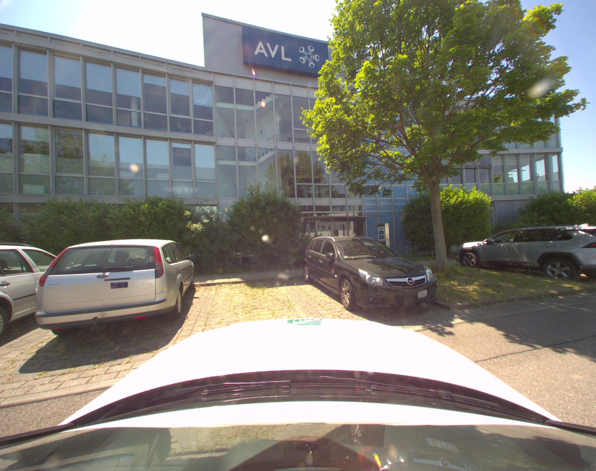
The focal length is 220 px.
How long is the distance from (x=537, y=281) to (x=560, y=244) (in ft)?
5.48

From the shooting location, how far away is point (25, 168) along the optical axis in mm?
10292

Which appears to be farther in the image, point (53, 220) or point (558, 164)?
point (558, 164)

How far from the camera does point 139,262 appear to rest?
3431 mm

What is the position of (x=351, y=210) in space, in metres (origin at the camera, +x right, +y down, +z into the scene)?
(3.80, -1.85, 17.32)

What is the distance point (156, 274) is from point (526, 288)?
7.79 meters

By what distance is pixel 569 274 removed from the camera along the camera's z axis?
20.6 feet

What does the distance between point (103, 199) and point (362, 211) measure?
1484cm

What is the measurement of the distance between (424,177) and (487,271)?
3803 mm

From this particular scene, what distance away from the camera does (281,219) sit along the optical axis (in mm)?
9765

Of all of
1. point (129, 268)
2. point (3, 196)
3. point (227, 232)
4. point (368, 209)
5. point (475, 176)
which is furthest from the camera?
point (475, 176)

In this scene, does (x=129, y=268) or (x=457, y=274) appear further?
(x=457, y=274)

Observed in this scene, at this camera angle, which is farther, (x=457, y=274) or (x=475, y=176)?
(x=475, y=176)

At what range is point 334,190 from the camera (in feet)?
66.5

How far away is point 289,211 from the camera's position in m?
10.4

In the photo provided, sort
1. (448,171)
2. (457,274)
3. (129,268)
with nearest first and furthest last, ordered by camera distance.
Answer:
(129,268) → (457,274) → (448,171)

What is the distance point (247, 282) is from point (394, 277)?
4956 mm

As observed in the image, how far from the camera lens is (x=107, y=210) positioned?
8979 mm

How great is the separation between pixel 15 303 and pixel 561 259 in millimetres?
12326

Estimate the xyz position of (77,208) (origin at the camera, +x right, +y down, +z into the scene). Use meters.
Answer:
(-8.35, -0.93, 8.29)

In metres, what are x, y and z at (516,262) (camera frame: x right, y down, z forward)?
(7.25, 0.95, 7.54)

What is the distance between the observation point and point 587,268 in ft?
19.6

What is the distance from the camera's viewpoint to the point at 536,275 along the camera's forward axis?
22.3ft
